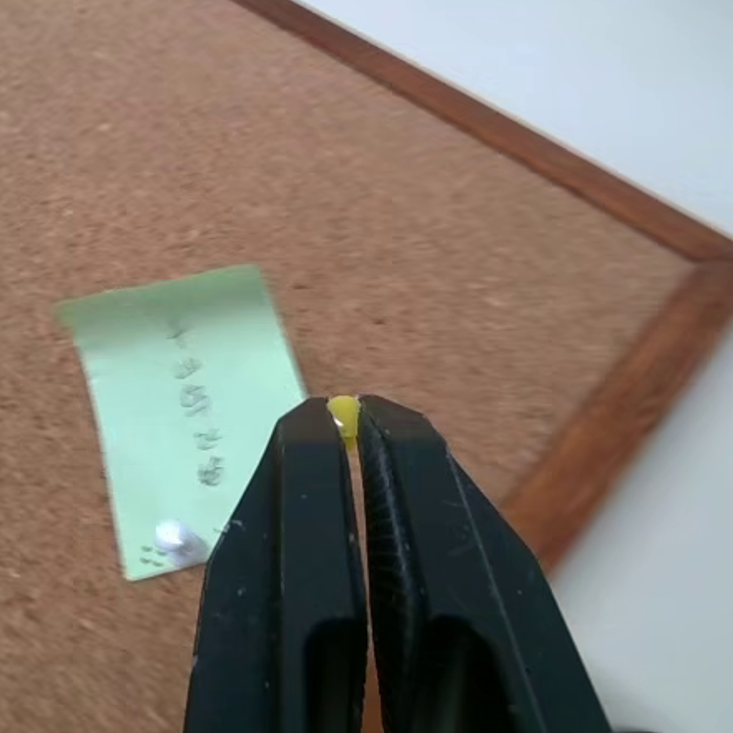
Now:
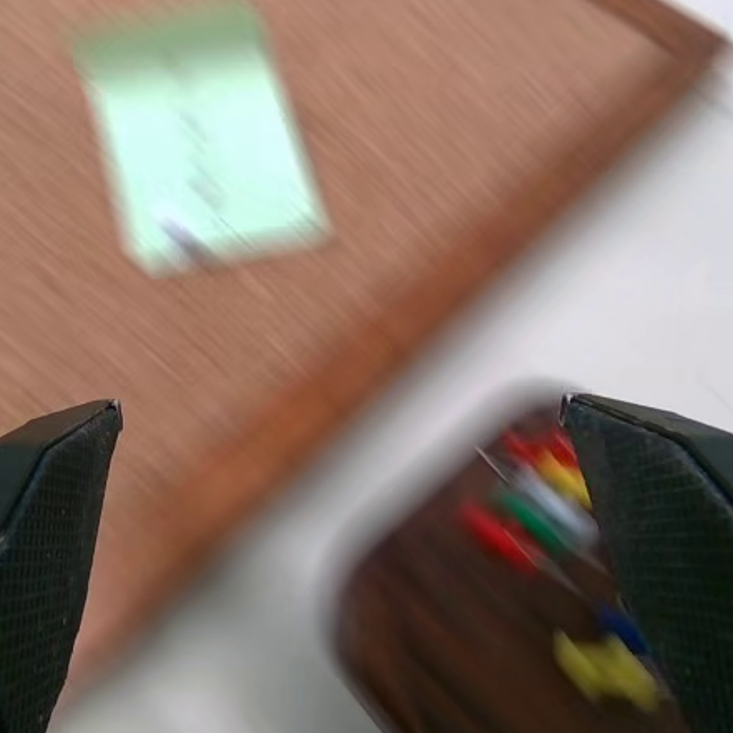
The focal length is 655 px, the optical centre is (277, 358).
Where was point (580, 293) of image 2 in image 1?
[651, 576]
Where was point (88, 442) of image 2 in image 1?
on the gripper
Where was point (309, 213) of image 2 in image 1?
hidden
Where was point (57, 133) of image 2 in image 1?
[42, 405]
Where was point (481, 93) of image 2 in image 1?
[509, 333]
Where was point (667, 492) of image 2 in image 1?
on the gripper
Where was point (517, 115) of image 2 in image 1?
[552, 357]
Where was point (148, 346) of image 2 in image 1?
[141, 694]
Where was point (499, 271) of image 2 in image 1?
[556, 567]
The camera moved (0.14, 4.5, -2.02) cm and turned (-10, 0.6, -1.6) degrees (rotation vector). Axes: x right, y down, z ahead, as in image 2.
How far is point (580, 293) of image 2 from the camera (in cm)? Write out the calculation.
In image 1: (651, 576)
Lens distortion: small
Corrected for the turn = (651, 576) rotated by (10, -0.6, 1.6) degrees = (622, 464)
Parallax in y = 464 - 293 = 171 px
Pixels from centre = 464 - 358 = 106 px
Depth = (focal length * move down - pixels from centre * move ahead) / parallax = (655 * 4.5 - 106 * (-2.02)) / 171 = (2947.5 - (-214.12)) / 171 = 3161.62 / 171 = 18.5 cm
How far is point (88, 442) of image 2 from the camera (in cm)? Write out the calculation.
In image 1: it moves with the camera, so can't triangulate
Estimated depth ~ 8.8 cm
